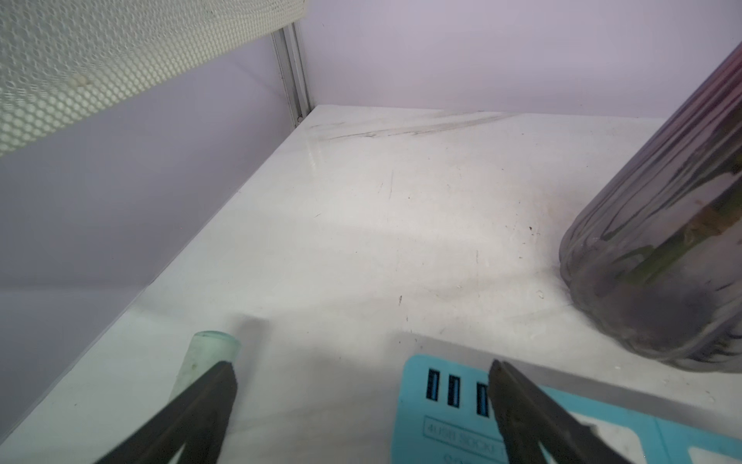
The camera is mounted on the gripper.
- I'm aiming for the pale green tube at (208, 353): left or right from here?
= left
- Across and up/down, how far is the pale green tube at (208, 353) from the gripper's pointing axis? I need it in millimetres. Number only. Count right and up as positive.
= -83, -28
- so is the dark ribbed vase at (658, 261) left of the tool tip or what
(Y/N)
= N
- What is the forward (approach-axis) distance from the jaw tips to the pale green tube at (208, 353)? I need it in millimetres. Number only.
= 32
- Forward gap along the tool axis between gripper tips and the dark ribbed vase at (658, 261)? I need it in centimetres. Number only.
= 4.1
